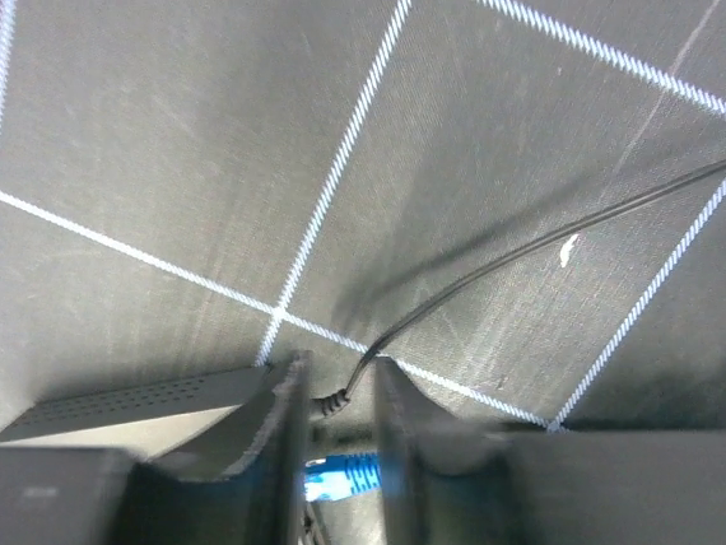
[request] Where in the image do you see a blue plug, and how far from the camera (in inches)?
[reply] <345, 478>, 6.8 inches
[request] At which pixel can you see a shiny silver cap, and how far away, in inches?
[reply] No shiny silver cap in view, so I can't say.
